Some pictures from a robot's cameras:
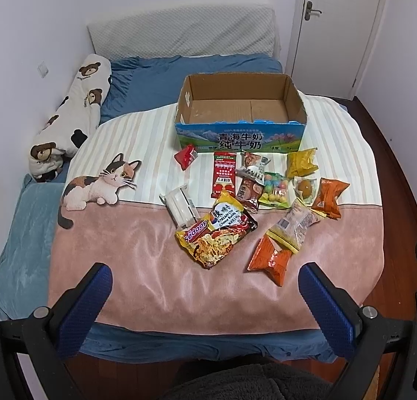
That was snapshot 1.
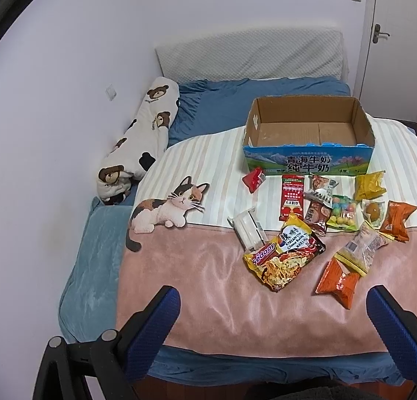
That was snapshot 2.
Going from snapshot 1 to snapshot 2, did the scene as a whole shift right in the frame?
yes
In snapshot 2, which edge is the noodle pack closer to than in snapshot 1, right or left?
right
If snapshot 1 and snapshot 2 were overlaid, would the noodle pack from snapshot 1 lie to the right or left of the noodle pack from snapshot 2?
left
